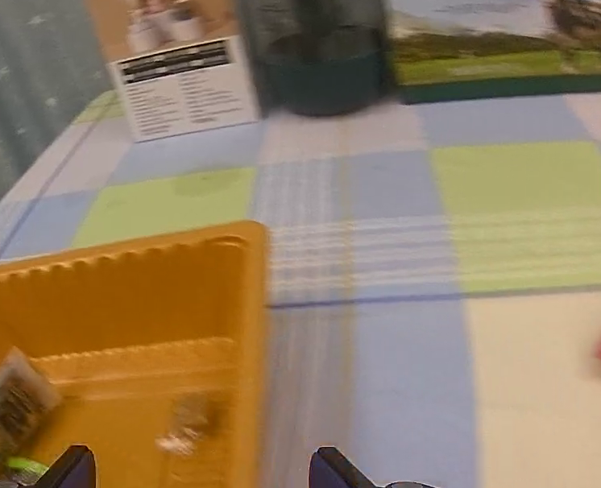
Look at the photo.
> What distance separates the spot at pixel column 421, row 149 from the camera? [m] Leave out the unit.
0.503
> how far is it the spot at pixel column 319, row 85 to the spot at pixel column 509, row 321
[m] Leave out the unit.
0.311
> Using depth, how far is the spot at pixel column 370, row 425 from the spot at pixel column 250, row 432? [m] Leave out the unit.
0.091
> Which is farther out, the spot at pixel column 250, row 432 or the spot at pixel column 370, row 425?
spot at pixel column 370, row 425
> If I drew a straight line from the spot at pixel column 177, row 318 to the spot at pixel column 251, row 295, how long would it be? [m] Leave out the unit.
0.085
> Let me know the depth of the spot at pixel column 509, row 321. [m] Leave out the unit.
0.339
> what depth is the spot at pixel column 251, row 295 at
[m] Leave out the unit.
0.297
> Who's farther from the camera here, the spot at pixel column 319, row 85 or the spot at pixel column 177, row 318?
spot at pixel column 319, row 85
